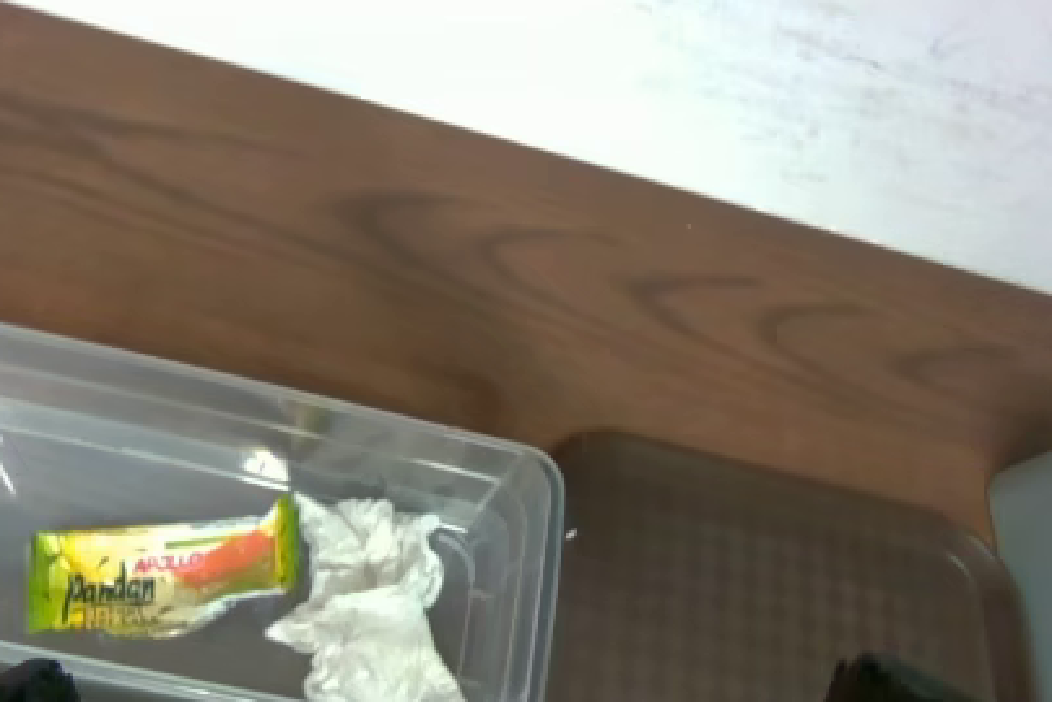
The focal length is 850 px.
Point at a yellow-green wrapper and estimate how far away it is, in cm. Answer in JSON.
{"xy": [141, 581], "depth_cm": 41.3}
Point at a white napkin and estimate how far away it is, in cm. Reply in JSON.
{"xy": [359, 630], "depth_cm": 39.8}
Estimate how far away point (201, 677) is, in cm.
40.1
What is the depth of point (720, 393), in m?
0.56
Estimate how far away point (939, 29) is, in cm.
49.3
